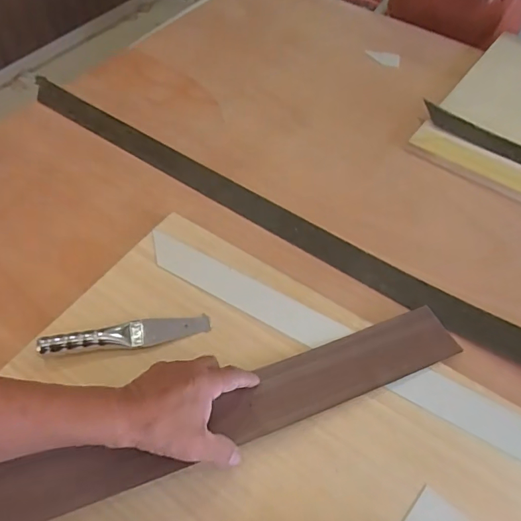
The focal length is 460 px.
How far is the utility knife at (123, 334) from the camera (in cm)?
55.0
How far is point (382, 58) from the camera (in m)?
0.95
